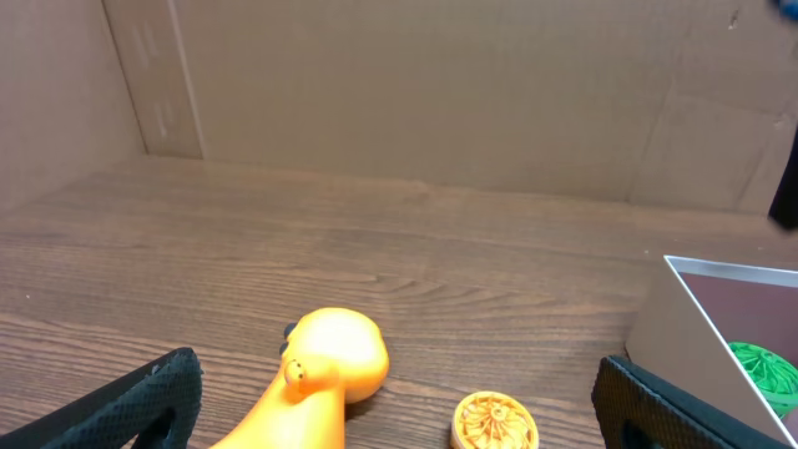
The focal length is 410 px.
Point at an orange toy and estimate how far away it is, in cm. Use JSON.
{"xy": [333, 366], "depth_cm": 23.3}
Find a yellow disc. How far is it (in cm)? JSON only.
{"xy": [491, 422], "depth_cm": 24.8}
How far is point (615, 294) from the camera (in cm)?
40.1
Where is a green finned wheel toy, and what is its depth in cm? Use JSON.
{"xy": [771, 372], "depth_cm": 28.7}
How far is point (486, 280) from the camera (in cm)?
41.3
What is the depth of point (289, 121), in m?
0.607
